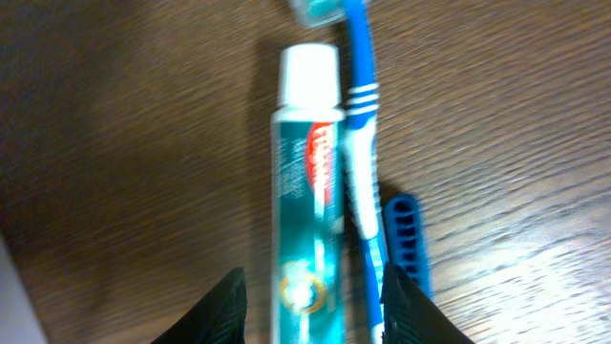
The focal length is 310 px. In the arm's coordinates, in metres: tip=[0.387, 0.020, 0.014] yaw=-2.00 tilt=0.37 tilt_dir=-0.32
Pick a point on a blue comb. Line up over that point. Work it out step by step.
Blue comb: at (404, 221)
Going straight down, the gripper lands at: (302, 277)
Offset right in the picture ≈ 0.034 m
Offset up in the picture ≈ 0.017 m
Picture right, in the arm's axes = (cos(yaw), sin(yaw)) = (cos(-2.00), sin(-2.00)) = (-0.416, -0.909)
Picture up, in the arm's axes = (-sin(yaw), cos(yaw)) = (0.909, -0.416)
Move = offset right × picture right + offset up × picture up = 0.034 × (-0.416, -0.909) + 0.017 × (0.909, -0.416) = (0.001, -0.038) m
Goal = tip + move = (0.387, 0.020) + (0.001, -0.038) = (0.388, -0.018) m
Length of the move = √(0.001² + (-0.038)²) = 0.038 m
Lined up to begin with (within 0.02 m)? 0.038 ≥ 0.02, so no
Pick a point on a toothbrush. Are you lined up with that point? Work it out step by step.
Toothbrush: at (359, 139)
Going straight down, the gripper lands at: (302, 277)
Offset right in the picture ≈ 0.018 m
Offset up in the picture ≈ 0.045 m
Picture right, in the arm's axes = (cos(yaw), sin(yaw)) = (cos(-2.00), sin(-2.00)) = (-0.416, -0.909)
Picture up, in the arm's axes = (-sin(yaw), cos(yaw)) = (0.909, -0.416)
Move = offset right × picture right + offset up × picture up = 0.018 × (-0.416, -0.909) + 0.045 × (0.909, -0.416) = (0.033, -0.035) m
Goal = tip + move = (0.387, 0.020) + (0.033, -0.035) = (0.420, -0.015) m
Length of the move = √(0.033² + (-0.035)²) = 0.048 m
Lined up (within 0.02 m)? 0.048 ≥ 0.02, so no
